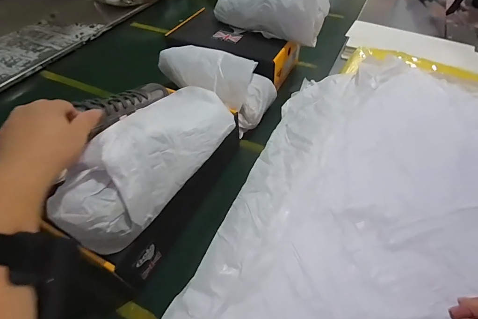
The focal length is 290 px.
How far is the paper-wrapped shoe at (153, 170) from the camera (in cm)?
39.0
